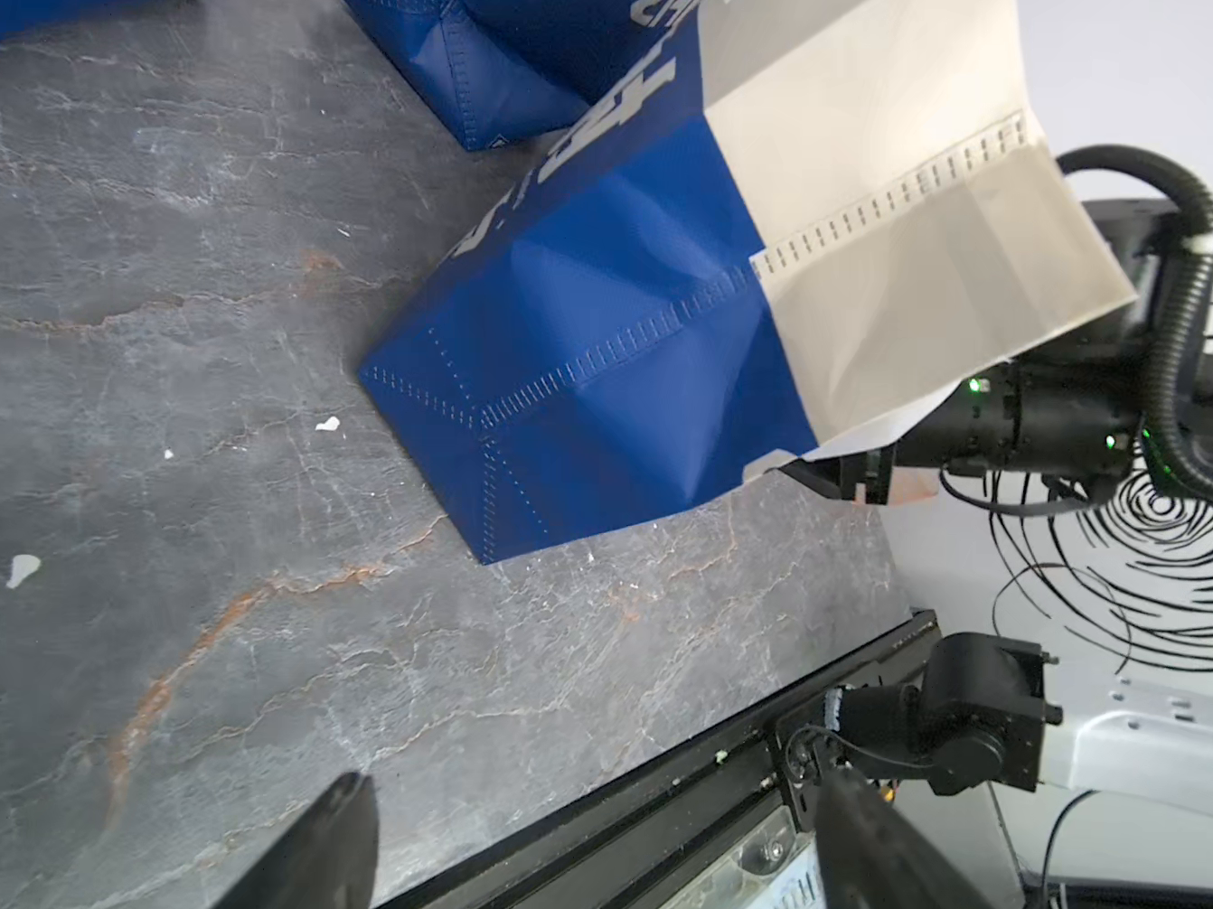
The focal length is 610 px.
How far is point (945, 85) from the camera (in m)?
0.17
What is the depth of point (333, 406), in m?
0.29
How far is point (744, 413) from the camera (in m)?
0.22
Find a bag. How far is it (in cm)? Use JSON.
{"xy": [801, 229], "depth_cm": 18.7}
